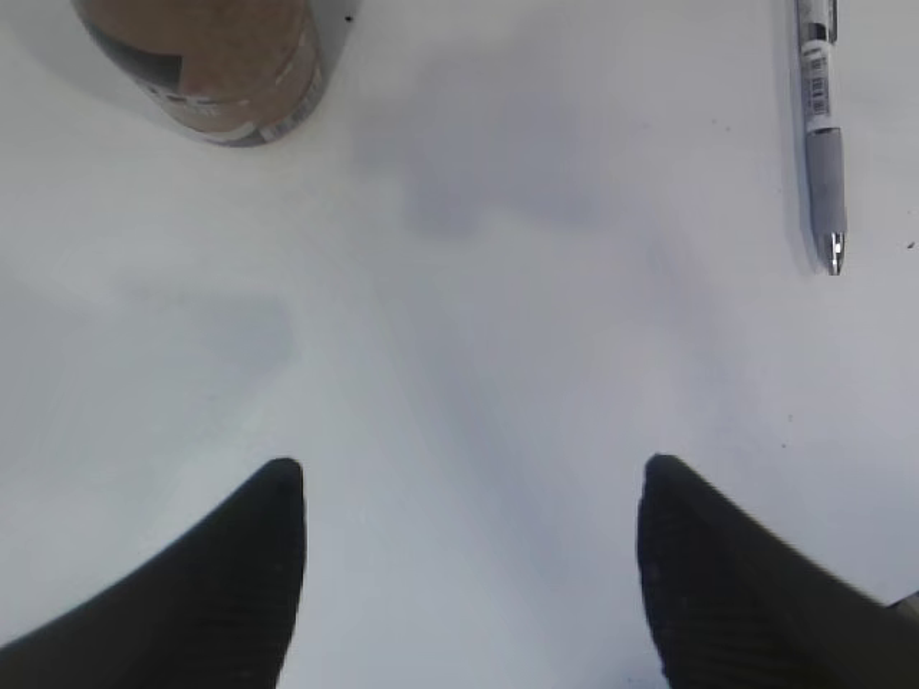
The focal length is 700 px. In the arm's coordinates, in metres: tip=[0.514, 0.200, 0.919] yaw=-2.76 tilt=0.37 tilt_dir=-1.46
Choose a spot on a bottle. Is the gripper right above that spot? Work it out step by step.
Bottle: at (231, 68)
Going straight down, the gripper lands at: (426, 402)
Error right in the picture: about -0.055 m
Error up in the picture: about 0.096 m
Picture right, in the arm's axes = (cos(yaw), sin(yaw)) = (cos(-2.76), sin(-2.76)) = (-0.928, -0.372)
Picture up, in the arm's axes = (-sin(yaw), cos(yaw)) = (0.372, -0.928)
Move = error right * picture right + error up * picture up = -0.055 * (-0.928, -0.372) + 0.096 * (0.372, -0.928) = (0.087, -0.069) m
New position = tip + move = (0.514, 0.200) + (0.087, -0.069) = (0.601, 0.131) m
Distance to move = sqrt(0.087^2 + (-0.069)^2) = 0.111 m
Lined up (within 0.02 m)? 0.111 >= 0.02, so no
